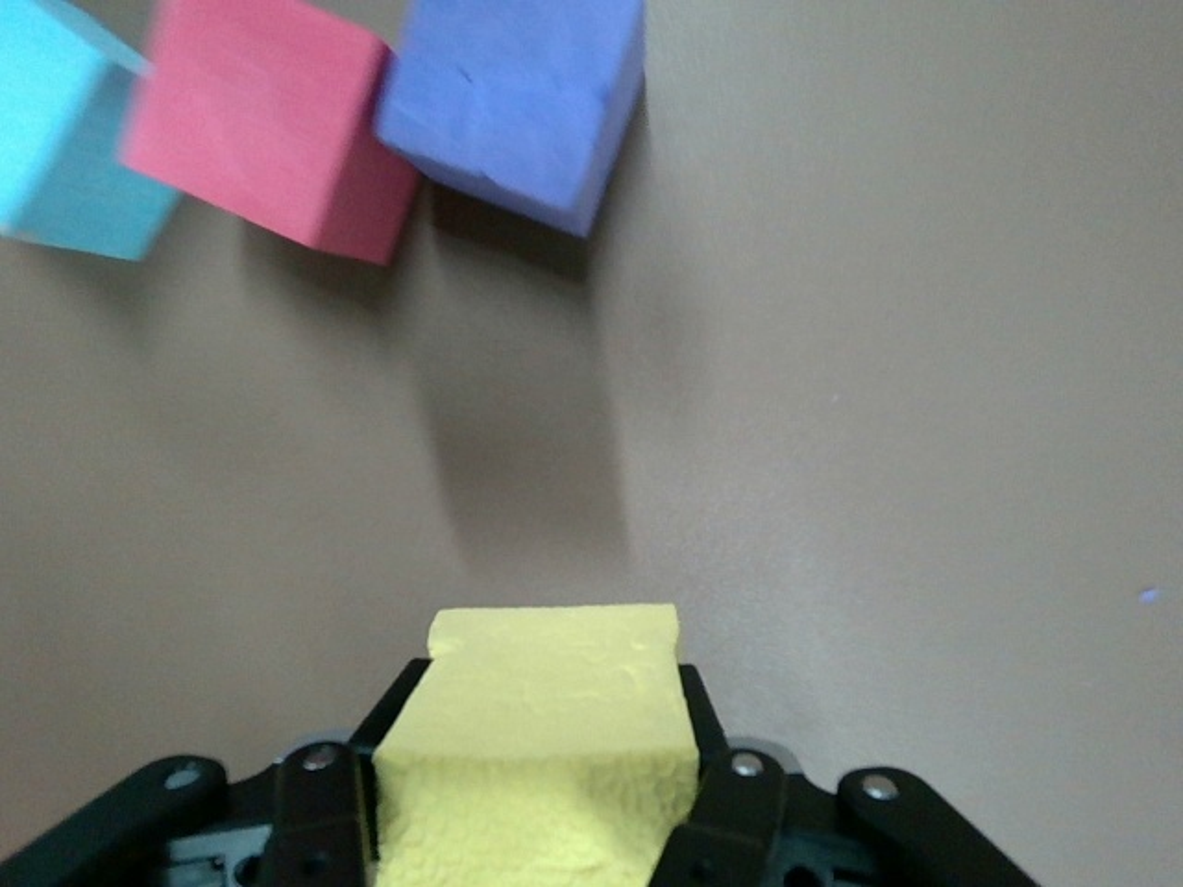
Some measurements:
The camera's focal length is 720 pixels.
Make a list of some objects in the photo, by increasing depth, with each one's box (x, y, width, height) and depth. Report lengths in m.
1. blue foam block: [375, 0, 270, 237], 0.193 m
2. pink foam block: [122, 0, 296, 262], 0.195 m
3. light blue foam block: [0, 0, 179, 259], 0.198 m

